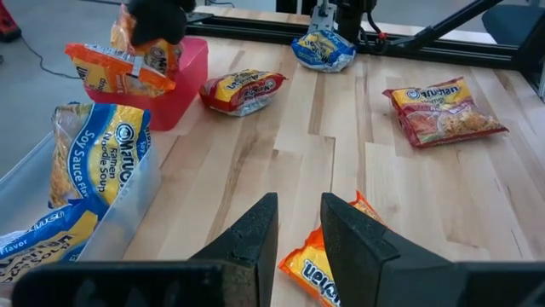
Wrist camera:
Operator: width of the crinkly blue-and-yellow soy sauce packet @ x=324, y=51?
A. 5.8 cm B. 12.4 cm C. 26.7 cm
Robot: B.
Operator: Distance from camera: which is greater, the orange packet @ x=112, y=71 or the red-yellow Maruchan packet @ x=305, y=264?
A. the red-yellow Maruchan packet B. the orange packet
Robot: B.
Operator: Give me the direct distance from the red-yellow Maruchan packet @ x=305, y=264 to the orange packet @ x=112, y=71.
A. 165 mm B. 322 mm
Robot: B.
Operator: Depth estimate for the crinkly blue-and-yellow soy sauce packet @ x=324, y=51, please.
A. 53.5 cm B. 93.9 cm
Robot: A.
